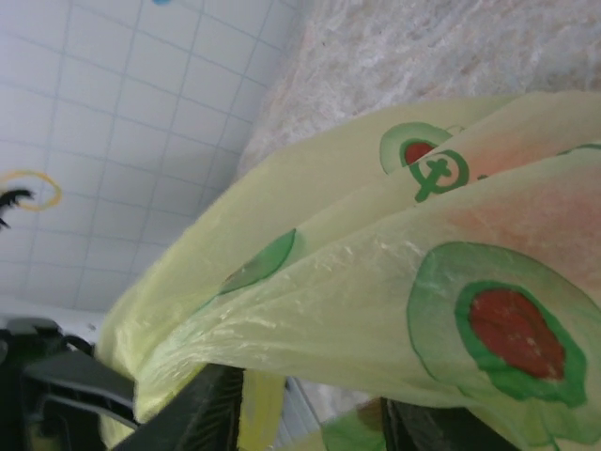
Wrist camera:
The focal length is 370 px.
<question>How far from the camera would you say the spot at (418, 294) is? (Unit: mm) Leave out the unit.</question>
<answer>87</answer>
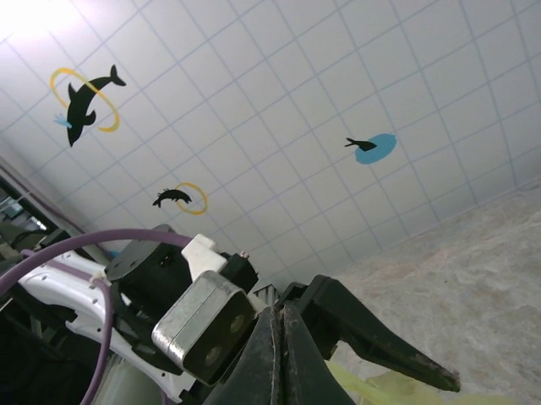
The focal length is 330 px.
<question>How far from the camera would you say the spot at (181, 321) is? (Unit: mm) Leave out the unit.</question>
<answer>146</answer>
